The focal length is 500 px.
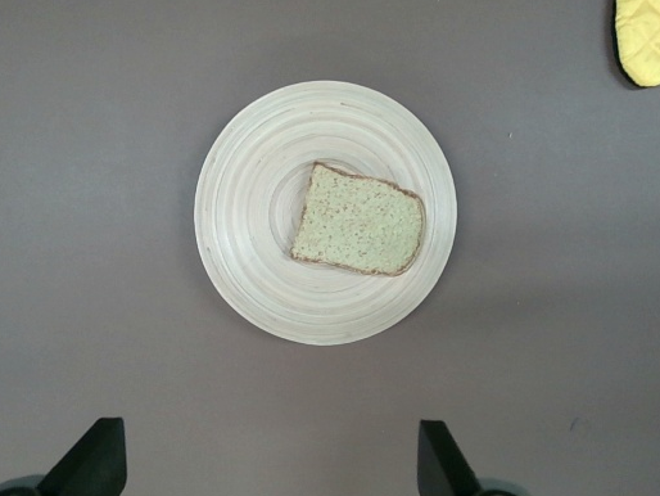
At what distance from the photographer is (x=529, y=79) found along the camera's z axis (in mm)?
610

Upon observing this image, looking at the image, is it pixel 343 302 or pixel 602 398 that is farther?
pixel 602 398

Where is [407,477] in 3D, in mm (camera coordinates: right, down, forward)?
(102, 301, 649)

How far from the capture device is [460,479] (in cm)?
11.7

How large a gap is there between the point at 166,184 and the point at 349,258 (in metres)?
0.242

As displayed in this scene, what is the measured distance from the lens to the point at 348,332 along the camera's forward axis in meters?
0.610

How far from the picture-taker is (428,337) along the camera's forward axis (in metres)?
0.637

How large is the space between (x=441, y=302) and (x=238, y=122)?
1.087 ft

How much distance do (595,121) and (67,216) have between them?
2.143 feet

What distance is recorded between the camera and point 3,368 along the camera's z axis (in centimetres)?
60.9

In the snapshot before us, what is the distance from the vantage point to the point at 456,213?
0.592m

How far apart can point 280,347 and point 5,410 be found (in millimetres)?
368

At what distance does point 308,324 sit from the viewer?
609 millimetres

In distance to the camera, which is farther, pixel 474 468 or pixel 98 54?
pixel 474 468

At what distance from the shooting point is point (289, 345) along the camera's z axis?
630 millimetres

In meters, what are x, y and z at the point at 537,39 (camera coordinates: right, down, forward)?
(0.245, -0.247, 0.605)

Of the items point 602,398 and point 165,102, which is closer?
point 165,102

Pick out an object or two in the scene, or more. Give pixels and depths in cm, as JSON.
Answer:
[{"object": "plate", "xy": [249, 222], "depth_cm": 59.8}, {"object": "bread", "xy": [357, 220], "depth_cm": 58.6}]
